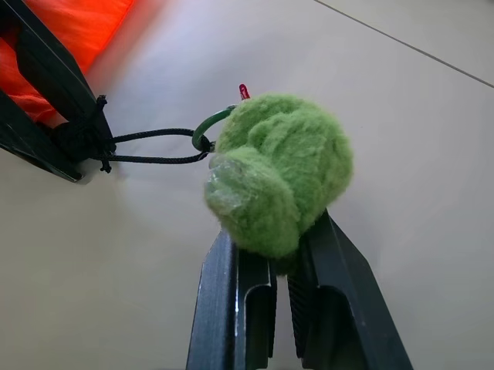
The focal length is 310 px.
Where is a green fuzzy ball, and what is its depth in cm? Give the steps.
Position in the image: (282, 165)
Endpoints: (225, 228), (321, 110)
Size in pixels = √((321 − 225)² + (228 − 110)²) = 152 px
Real size ≈ 3.4 cm
Distance = focal length × real size / size in pixels = 310 × 3.4 / 152 = 6.9 cm
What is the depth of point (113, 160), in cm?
14.1
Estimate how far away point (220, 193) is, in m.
0.06
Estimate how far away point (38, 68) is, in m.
0.12
